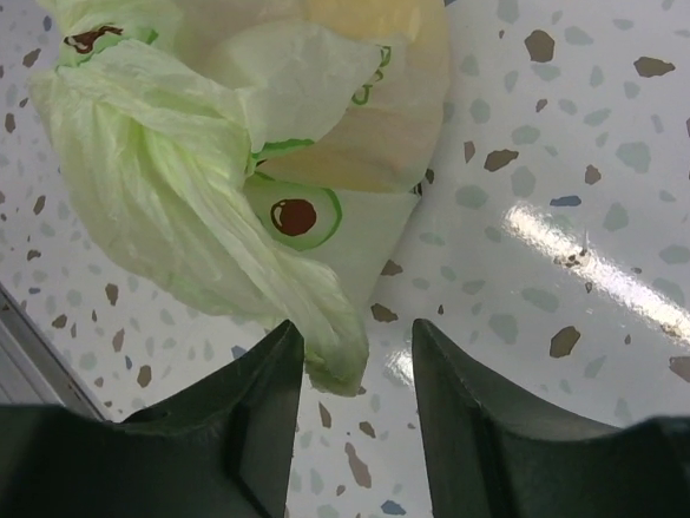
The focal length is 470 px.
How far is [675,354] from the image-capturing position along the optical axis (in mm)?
235

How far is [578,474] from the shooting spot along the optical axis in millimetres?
42

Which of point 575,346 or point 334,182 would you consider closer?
point 334,182

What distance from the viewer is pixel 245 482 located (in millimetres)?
76

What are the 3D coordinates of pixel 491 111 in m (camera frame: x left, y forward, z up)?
(-0.090, 0.284, 0.090)

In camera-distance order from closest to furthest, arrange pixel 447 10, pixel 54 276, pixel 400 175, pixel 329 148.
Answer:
pixel 329 148
pixel 400 175
pixel 447 10
pixel 54 276

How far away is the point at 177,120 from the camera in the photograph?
149 millimetres

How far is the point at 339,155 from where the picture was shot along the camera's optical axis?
0.749 feet

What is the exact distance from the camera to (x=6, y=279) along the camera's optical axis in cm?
45.5

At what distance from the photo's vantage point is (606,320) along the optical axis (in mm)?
249

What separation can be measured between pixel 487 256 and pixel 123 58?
0.691 ft

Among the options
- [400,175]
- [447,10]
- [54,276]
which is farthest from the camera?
[54,276]

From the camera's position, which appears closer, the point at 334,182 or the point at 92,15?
the point at 92,15

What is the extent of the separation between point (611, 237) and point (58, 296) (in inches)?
17.52

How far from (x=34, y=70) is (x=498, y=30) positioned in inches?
17.07

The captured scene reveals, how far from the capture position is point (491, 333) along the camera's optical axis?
0.896 feet

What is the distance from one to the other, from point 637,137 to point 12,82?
550 millimetres

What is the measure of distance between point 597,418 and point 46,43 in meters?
0.558

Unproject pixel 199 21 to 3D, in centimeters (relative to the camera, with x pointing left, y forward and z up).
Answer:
(5.8, 18.8, 9.4)

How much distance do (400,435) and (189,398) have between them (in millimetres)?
233

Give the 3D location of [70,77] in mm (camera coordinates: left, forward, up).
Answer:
(90, 156, 59)

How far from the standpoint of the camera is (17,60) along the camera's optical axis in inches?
18.59

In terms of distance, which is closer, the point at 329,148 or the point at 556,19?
the point at 329,148
